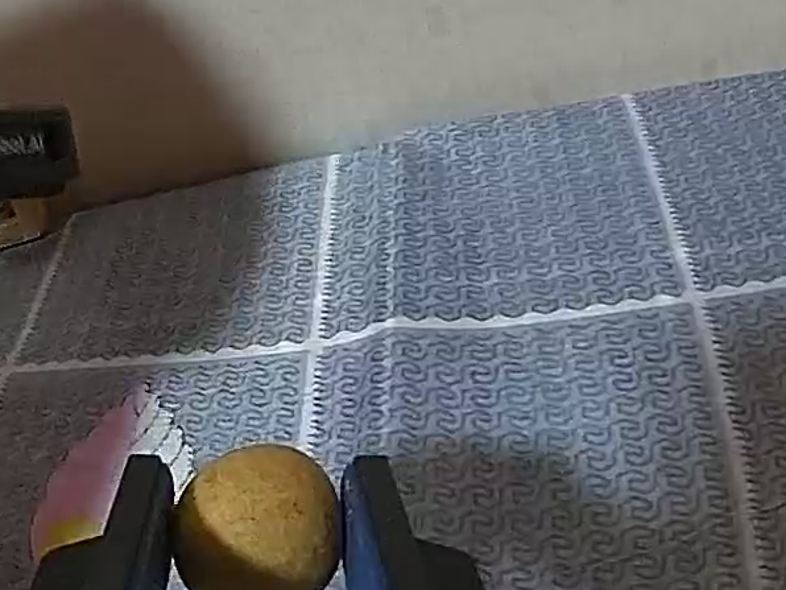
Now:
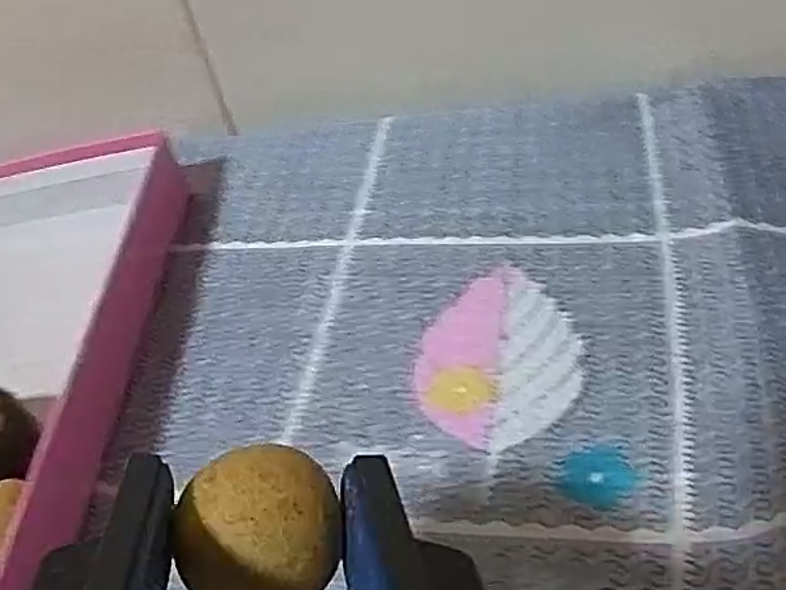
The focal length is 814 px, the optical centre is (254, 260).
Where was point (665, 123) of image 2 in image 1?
[347, 193]
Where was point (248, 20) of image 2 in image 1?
out of view
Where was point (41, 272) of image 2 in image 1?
out of view
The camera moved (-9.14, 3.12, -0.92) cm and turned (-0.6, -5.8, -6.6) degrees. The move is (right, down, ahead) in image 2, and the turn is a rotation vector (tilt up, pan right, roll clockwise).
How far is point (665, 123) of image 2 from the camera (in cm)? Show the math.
Same point in image 1: (347, 193)
Lens distortion: too large to triangulate
Depth ≈ 27.1 cm
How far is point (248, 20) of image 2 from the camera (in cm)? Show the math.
Same point in image 1: out of view, so can't triangulate
Depth ≈ 33.3 cm
